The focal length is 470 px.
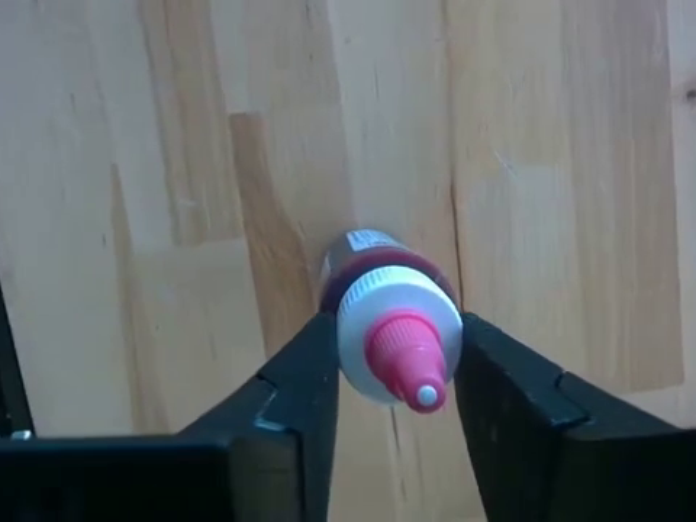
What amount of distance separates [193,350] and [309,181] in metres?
0.081

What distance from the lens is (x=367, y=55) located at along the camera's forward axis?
7.02 inches

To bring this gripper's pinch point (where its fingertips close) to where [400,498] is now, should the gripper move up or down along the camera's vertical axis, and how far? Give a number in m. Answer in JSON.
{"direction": "down", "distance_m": 0.083}

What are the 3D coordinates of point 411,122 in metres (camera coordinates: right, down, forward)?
(0.024, -0.053, 0.182)

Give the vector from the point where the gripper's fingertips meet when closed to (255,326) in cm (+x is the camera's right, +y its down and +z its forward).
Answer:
(-5.0, 0.8, 8.0)

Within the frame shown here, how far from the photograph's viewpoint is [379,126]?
0.182 m

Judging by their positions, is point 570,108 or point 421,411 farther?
point 570,108

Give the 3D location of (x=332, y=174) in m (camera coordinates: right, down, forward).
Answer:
(-0.006, -0.033, 0.183)

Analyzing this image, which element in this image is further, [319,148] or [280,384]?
[319,148]

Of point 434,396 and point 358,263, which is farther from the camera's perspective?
point 358,263

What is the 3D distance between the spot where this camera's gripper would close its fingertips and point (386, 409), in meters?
0.098

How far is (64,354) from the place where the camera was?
0.610 feet

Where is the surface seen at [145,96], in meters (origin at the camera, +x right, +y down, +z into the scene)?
(-0.075, -0.061, 0.176)

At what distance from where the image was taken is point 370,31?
0.581ft

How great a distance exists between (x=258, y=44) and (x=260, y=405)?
0.150m

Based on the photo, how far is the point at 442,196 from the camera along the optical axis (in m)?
0.187

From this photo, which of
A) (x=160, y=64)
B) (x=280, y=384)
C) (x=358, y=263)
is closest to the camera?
(x=280, y=384)

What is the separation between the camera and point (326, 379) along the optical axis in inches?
3.08

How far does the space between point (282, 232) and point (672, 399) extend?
184mm

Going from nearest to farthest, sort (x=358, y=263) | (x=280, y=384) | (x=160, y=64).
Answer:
(x=280, y=384) → (x=358, y=263) → (x=160, y=64)

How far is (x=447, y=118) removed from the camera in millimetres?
183

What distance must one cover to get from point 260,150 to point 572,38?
5.08 inches

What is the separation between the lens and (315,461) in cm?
7.1

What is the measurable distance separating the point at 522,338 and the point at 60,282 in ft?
0.607

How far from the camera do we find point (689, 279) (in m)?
0.196

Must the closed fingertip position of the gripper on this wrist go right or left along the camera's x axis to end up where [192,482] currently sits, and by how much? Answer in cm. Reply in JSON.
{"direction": "left", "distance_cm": 2.5}

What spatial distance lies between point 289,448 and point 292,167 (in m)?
0.139
